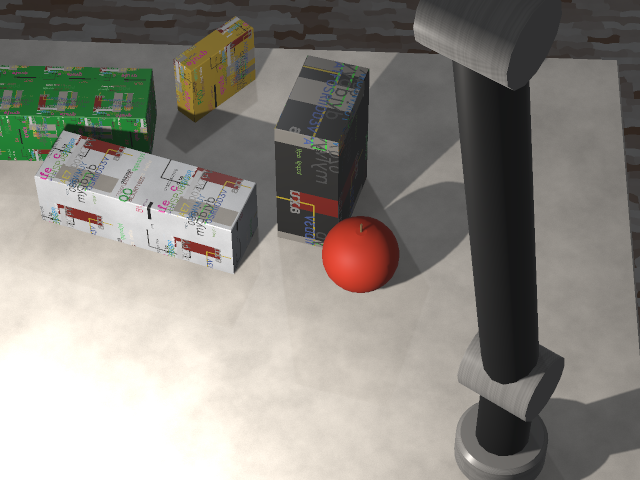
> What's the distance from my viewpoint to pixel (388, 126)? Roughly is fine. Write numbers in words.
One hundred ninety centimetres.
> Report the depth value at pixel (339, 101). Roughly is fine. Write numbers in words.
One hundred seventy centimetres.
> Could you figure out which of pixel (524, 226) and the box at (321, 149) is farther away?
The box at (321, 149).
